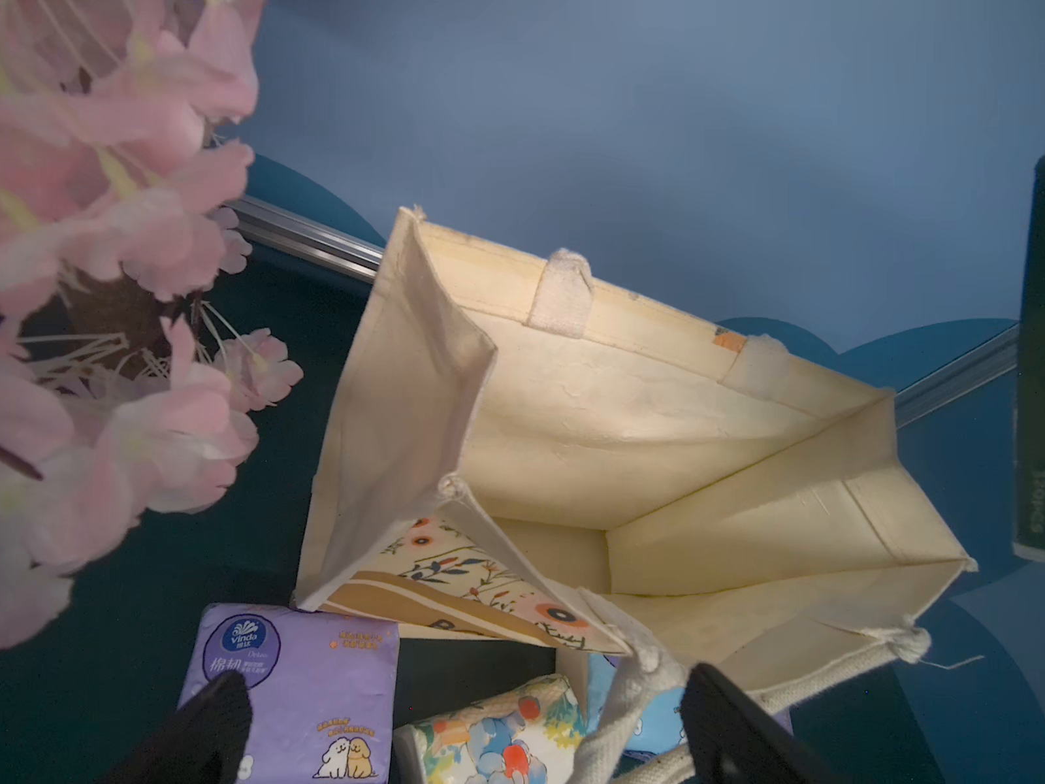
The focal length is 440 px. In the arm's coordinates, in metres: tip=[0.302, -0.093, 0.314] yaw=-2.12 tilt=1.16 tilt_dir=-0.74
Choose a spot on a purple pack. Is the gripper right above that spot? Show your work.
Purple pack: pixel (296, 679)
Where the gripper would land: (318, 723)
Error right in the image ~ -0.018 m
Error up in the image ~ 0.022 m
Image right, in the arm's axes = (cos(yaw), sin(yaw)) = (cos(-2.12), sin(-2.12)) = (-0.522, -0.853)
Image up, in the arm's axes = (-sin(yaw), cos(yaw)) = (0.853, -0.522)
Move = error right * image right + error up * image up = -0.018 * (-0.522, -0.853) + 0.022 * (0.853, -0.522) = (0.028, 0.004) m
Goal = tip + move = (0.302, -0.093) + (0.028, 0.004) = (0.330, -0.089) m
Length of the move = sqrt(0.028**2 + 0.004**2) = 0.028 m
Lined up (within 0.02 m)? 0.028 >= 0.02, so no
